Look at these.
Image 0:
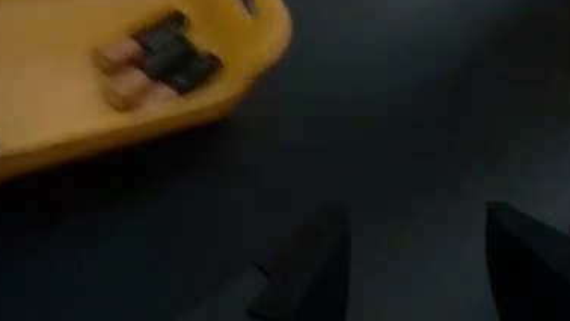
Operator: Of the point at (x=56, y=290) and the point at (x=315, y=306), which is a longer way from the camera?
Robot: point at (x=56, y=290)
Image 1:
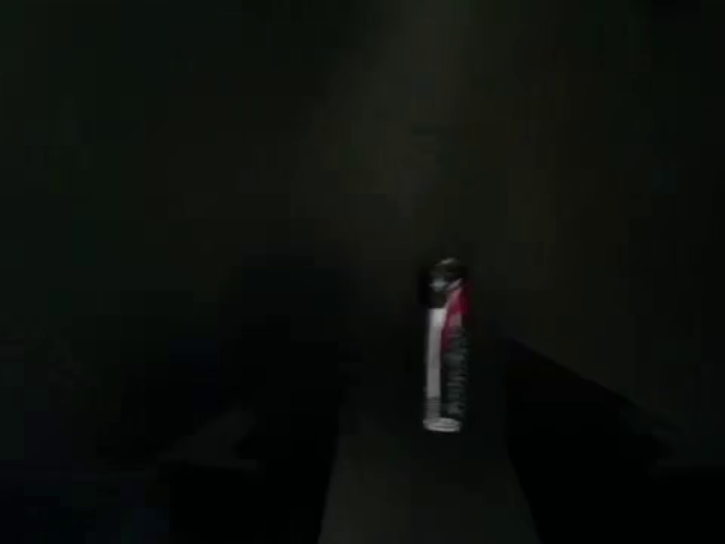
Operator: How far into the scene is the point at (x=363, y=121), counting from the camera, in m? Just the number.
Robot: 0.135
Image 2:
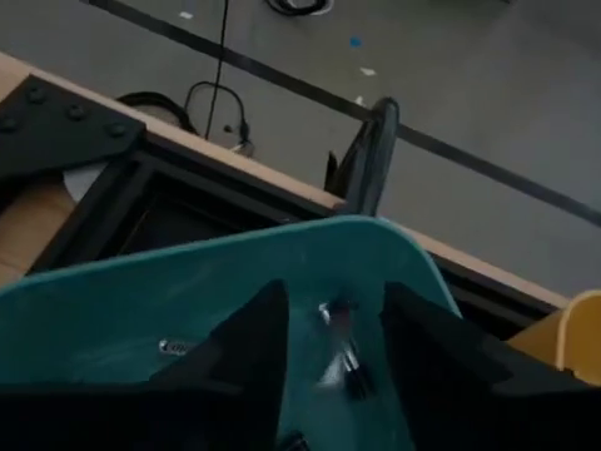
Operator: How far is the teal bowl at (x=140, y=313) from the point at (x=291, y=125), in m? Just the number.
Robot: 1.279
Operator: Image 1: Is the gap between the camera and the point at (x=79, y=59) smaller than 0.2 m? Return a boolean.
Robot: true
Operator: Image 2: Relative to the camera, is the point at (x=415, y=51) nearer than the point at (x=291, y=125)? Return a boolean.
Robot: false
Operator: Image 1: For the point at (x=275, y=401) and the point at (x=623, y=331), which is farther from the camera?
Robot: point at (x=623, y=331)
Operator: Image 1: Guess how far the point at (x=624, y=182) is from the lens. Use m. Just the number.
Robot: 0.145
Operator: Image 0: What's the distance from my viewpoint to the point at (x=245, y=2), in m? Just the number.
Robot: 0.249
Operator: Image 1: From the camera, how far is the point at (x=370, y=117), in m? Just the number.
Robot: 0.136
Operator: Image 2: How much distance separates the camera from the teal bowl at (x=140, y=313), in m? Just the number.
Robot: 0.150
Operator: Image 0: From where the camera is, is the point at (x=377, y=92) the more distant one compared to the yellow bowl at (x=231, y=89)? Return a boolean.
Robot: true
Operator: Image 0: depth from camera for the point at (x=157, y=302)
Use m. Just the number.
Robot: 0.206
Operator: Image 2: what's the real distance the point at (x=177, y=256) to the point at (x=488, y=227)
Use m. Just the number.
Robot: 1.410
